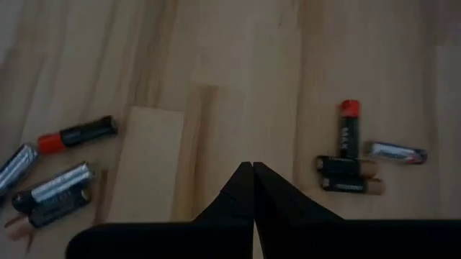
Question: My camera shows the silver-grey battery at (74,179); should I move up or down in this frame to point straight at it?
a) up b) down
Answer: b) down

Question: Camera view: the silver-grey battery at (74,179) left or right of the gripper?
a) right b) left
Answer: b) left

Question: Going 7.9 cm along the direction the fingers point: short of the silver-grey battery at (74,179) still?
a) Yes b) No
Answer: b) No

